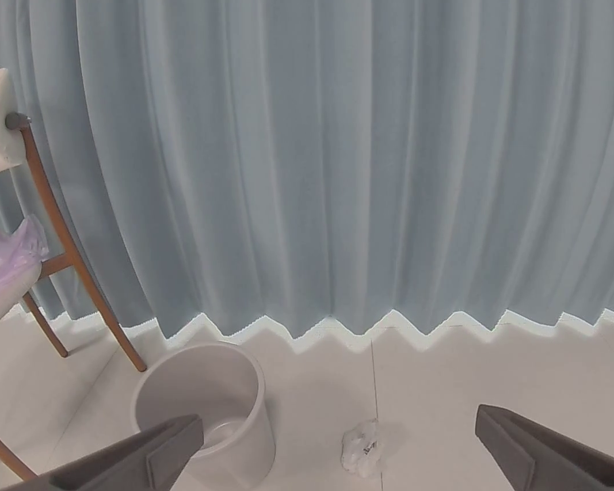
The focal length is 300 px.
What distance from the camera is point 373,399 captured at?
2.023 ft

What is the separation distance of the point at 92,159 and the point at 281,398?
74.8 centimetres

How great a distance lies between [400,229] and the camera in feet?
2.359

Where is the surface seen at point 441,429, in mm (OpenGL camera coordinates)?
(279, -389, -521)

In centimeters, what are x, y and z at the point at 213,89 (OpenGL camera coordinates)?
(-20.5, 33.5, -60.1)

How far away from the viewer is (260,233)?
729 mm

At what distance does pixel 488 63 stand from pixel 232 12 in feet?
1.695

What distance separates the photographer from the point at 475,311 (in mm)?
760

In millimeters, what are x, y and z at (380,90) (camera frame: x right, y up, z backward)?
(139, 310, -547)

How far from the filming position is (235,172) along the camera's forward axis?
697 mm

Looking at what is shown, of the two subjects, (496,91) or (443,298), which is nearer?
(496,91)

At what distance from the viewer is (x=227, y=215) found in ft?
2.365

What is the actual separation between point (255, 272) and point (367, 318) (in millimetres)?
333

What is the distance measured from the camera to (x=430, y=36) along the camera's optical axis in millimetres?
493

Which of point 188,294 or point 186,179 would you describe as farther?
point 188,294

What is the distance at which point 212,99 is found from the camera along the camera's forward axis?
1.999 ft

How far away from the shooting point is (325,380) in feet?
2.233

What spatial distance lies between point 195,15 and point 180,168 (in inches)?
12.52

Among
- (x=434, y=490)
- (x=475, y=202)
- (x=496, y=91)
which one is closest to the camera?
(x=434, y=490)

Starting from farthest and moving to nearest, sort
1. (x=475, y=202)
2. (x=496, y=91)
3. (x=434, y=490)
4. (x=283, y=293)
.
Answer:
(x=283, y=293) > (x=475, y=202) > (x=496, y=91) > (x=434, y=490)

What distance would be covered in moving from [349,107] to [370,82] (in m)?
0.065

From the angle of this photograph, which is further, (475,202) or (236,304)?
(236,304)

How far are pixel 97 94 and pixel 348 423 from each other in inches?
35.21
